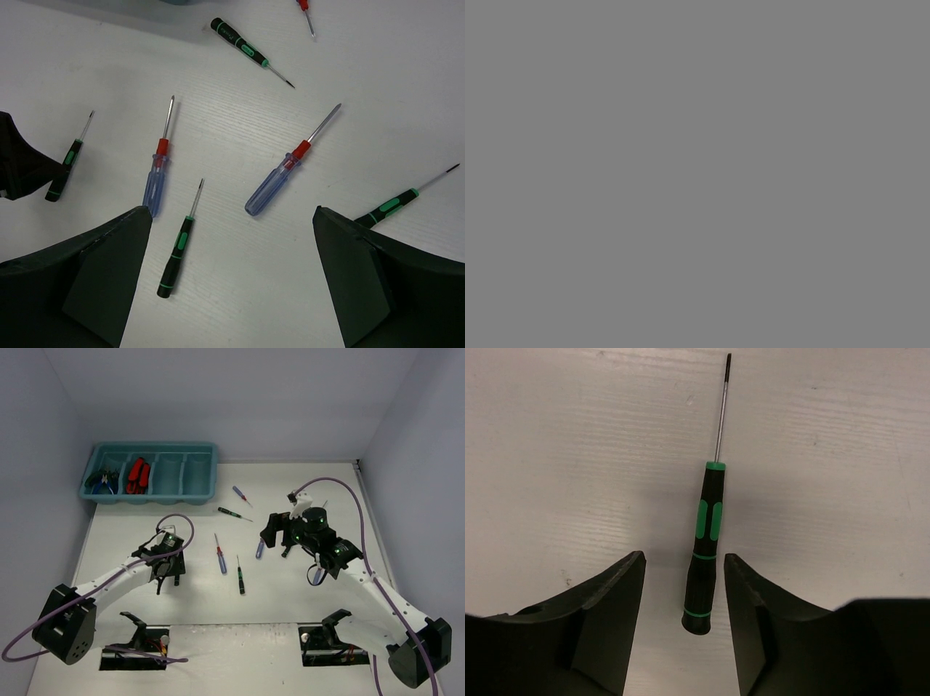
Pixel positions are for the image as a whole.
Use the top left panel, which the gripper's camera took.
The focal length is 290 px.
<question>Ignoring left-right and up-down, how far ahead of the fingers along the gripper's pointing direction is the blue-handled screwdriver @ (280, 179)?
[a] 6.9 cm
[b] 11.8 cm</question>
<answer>b</answer>
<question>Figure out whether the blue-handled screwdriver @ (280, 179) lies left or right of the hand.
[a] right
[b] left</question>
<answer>a</answer>
